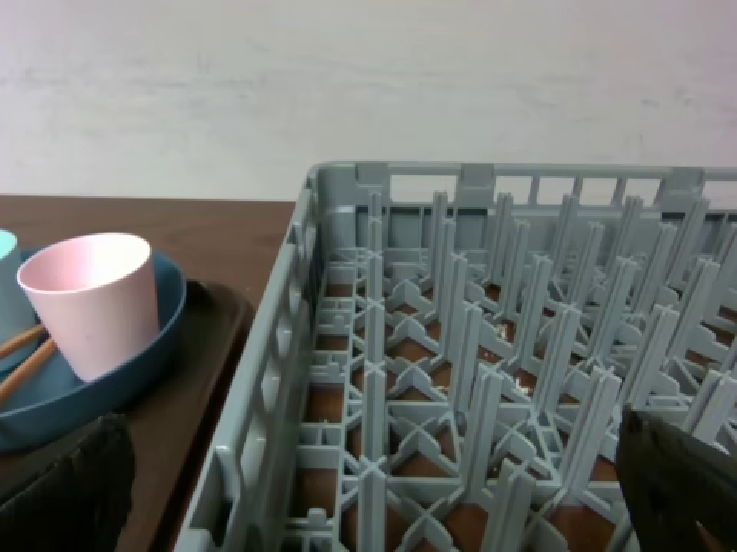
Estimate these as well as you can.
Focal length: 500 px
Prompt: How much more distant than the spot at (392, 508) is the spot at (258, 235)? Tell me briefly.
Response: Roughly 28.2 centimeters.

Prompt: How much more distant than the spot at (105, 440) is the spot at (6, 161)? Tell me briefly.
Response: Roughly 52.4 centimeters.

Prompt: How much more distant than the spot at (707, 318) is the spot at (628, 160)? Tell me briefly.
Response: Roughly 17.4 centimeters.

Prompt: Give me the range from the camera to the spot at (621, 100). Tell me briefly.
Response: Roughly 54.1 centimeters.

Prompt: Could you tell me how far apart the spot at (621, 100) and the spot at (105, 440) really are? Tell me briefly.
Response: ~59.9 centimeters

